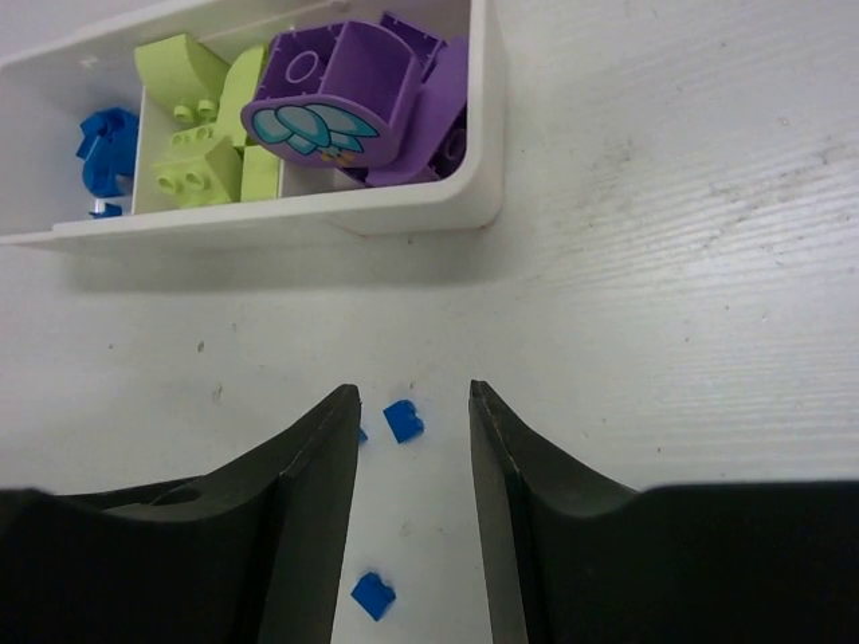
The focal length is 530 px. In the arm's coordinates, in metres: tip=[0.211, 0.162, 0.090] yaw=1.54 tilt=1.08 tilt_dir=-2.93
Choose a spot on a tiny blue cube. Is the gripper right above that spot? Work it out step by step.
Tiny blue cube: pixel (371, 593)
Going straight down, the gripper lands at: (491, 398)
Offset right in the picture ≈ -0.055 m
Offset up in the picture ≈ -0.080 m
Picture right, in the arm's axes = (cos(yaw), sin(yaw)) = (cos(1.54), sin(1.54)) = (0.031, 1.000)
Picture up, in the arm's axes = (-sin(yaw), cos(yaw)) = (-1.000, 0.031)
Move = offset right · picture right + offset up · picture up = -0.055 · (0.031, 1.000) + (-0.080) · (-1.000, 0.031) = (0.078, -0.057) m
New position = tip + move = (0.211, 0.162) + (0.078, -0.057) = (0.289, 0.105) m
Length of the move = √(0.078² + (-0.057)²) = 0.097 m
Lined up (within 0.02 m)? 0.097 ≥ 0.02, so no
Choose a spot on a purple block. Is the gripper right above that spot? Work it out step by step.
Purple block: pixel (332, 106)
Going straight down, the gripper lands at: (491, 398)
Offset right in the picture ≈ -0.025 m
Offset up in the picture ≈ 0.090 m
Picture right, in the arm's axes = (cos(yaw), sin(yaw)) = (cos(1.54), sin(1.54)) = (0.031, 1.000)
Picture up, in the arm's axes = (-sin(yaw), cos(yaw)) = (-1.000, 0.031)
Move = offset right · picture right + offset up · picture up = -0.025 · (0.031, 1.000) + 0.090 · (-1.000, 0.031) = (-0.091, -0.022) m
New position = tip + move = (0.211, 0.162) + (-0.091, -0.022) = (0.120, 0.140) m
Length of the move = √((-0.091)² + (-0.022)²) = 0.094 m
Lined up (within 0.02 m)? 0.094 ≥ 0.02, so no
